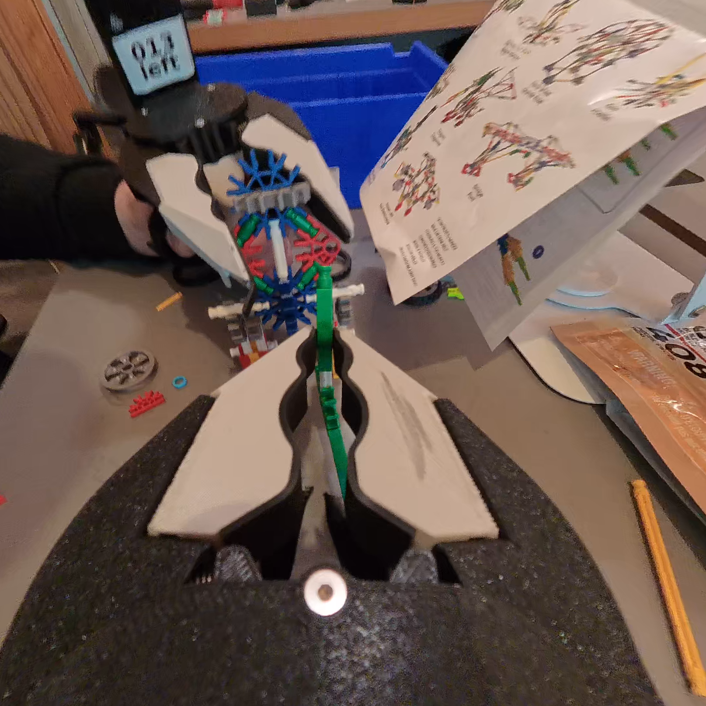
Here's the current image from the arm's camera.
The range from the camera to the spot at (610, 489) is 19.7cm.
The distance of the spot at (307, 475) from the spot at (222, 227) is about 13.8cm.
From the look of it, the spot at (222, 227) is 15.6cm from the camera.
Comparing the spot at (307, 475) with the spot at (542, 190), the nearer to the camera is the spot at (542, 190).
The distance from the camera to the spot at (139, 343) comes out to 26.6cm.
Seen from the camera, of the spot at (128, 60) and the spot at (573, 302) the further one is the spot at (573, 302).
